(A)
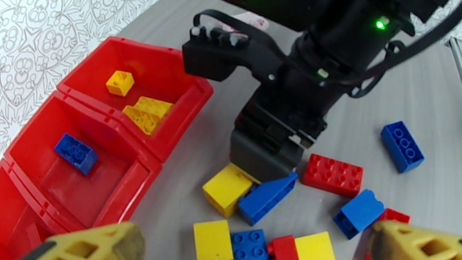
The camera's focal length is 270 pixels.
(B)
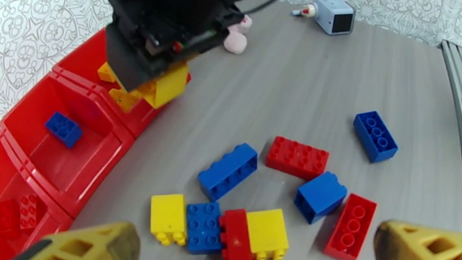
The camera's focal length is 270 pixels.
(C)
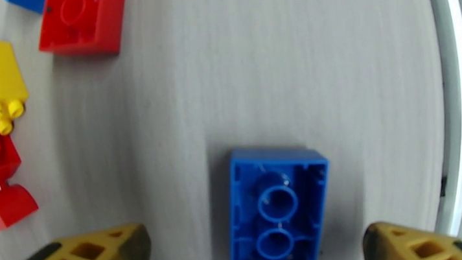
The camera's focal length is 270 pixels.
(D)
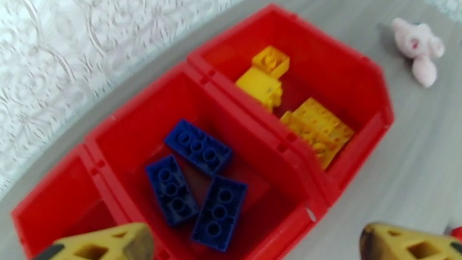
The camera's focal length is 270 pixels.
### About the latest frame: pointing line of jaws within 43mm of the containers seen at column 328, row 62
no

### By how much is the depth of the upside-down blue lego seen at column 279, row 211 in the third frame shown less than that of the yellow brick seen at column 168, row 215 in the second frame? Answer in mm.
140mm

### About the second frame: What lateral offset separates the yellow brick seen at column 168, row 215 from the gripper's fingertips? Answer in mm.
77mm left

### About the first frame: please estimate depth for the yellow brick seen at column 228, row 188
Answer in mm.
256mm

